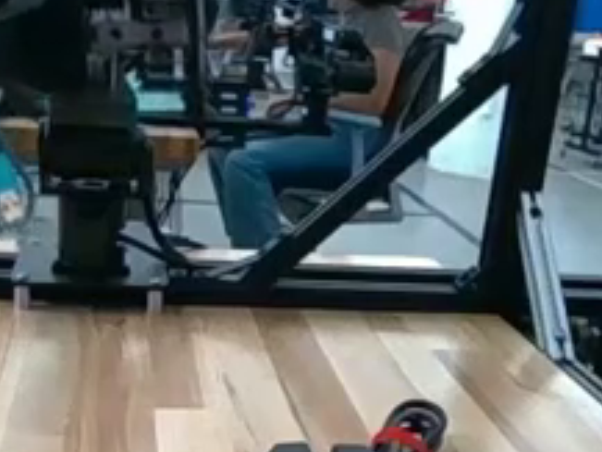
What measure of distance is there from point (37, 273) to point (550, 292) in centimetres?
43.3

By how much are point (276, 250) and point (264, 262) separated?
0.014 meters

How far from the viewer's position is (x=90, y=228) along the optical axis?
29.69 inches

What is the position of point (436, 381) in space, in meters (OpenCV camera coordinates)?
(0.100, 0.116, 0.664)

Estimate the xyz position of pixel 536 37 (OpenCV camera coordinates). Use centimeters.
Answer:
(19.4, -15.4, 77.5)

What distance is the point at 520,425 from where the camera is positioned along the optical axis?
0.602 m

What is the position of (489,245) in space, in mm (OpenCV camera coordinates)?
(168, 19, 816)

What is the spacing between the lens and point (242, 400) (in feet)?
1.958

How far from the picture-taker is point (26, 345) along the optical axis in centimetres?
65.2

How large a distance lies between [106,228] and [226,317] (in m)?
0.126

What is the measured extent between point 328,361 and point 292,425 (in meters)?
0.118

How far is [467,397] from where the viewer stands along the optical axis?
0.640m

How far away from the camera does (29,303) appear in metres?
0.735

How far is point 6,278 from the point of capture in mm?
750

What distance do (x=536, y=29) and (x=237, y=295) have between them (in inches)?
13.15

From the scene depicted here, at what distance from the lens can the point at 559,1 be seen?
0.772 m

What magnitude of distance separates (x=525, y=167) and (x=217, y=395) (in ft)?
1.181

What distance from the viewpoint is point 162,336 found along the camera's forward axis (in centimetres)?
69.1
